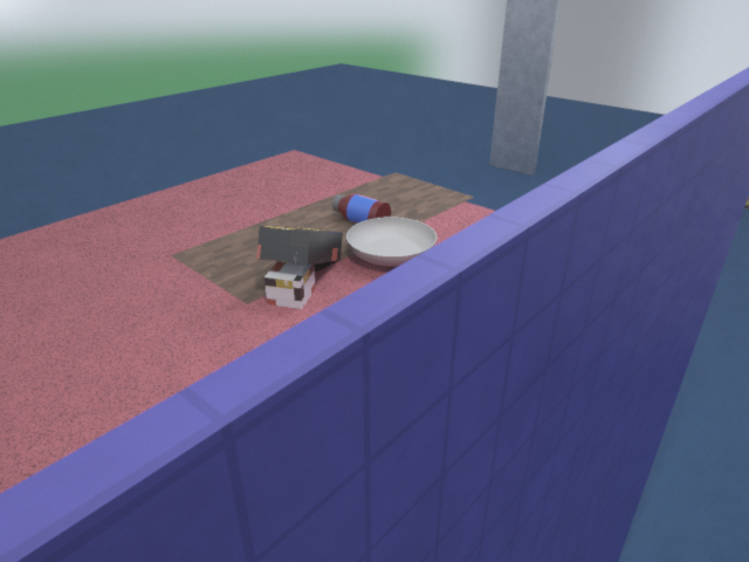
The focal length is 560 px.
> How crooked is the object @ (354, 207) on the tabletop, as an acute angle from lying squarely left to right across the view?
Approximately 36 deg
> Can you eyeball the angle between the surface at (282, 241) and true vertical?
Approximately 25 deg
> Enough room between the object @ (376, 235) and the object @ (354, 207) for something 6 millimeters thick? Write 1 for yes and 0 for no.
1
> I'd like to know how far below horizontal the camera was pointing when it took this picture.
Approximately 30 deg
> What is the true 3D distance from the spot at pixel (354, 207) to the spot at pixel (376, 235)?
Approximately 74 millimeters
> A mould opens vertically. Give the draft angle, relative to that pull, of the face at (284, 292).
Approximately 0 deg
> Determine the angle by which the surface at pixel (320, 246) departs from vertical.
Approximately 0 deg
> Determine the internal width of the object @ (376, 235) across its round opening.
Approximately 137 millimeters
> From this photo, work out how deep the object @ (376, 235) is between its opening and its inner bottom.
Approximately 28 millimeters
